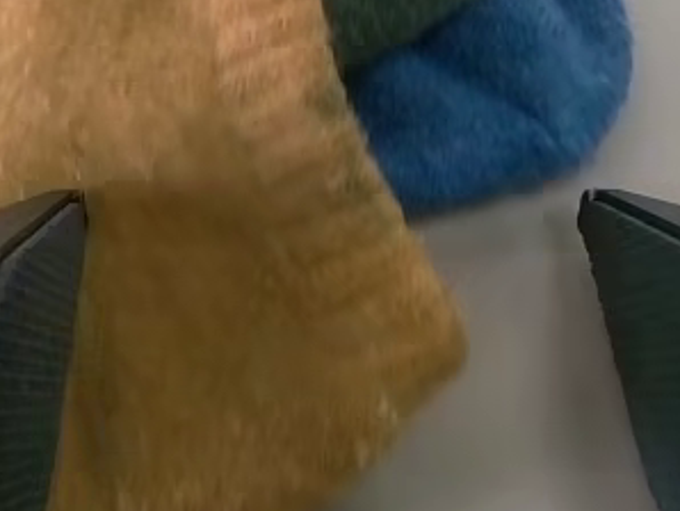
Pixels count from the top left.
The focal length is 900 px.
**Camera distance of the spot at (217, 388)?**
Close to 96 mm.

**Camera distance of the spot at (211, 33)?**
Close to 94 mm.

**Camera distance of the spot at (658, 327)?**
Close to 91 mm.

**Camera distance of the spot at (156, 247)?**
Close to 97 mm.

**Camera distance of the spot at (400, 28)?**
Close to 116 mm.

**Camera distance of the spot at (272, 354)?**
Close to 96 mm.

